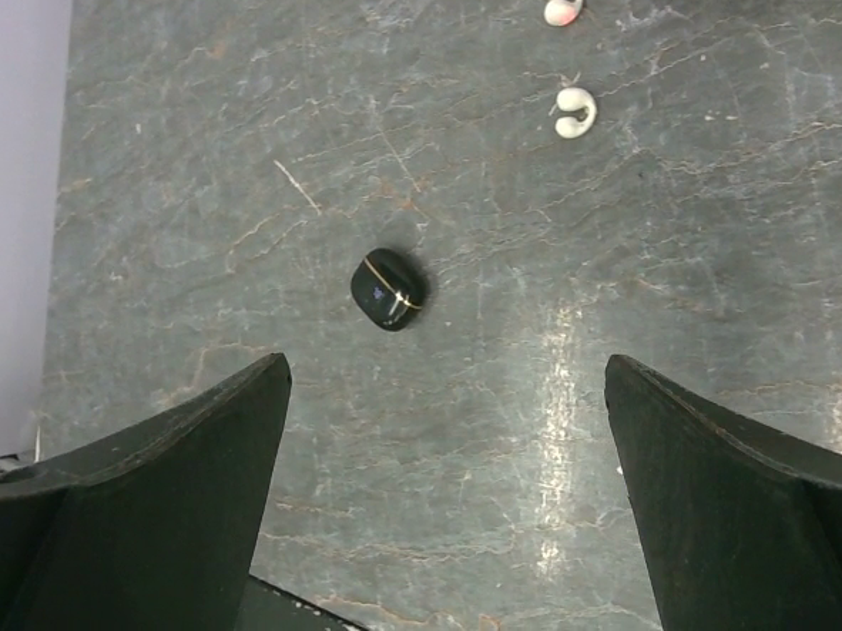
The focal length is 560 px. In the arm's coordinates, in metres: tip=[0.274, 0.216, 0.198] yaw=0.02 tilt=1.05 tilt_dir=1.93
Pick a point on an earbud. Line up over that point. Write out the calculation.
Earbud: pixel (572, 97)
Spot straight below the gripper: (616, 352)
Gap right in the image ≈ -0.014 m
Gap up in the image ≈ 0.143 m
Image right, in the arm's axes = (cos(yaw), sin(yaw)) = (cos(0.02), sin(0.02)) = (1.000, 0.020)
Image up, in the arm's axes = (-sin(yaw), cos(yaw)) = (-0.020, 1.000)
Move = gap right × image right + gap up × image up = -0.014 × (1.000, 0.020) + 0.143 × (-0.020, 1.000) = (-0.017, 0.143) m
Target = tip + move = (0.274, 0.216) + (-0.017, 0.143) = (0.257, 0.359) m
Length of the move = √((-0.017)² + 0.143²) = 0.144 m
Already lined up (within 0.02 m)? 0.144 ≥ 0.02, so no
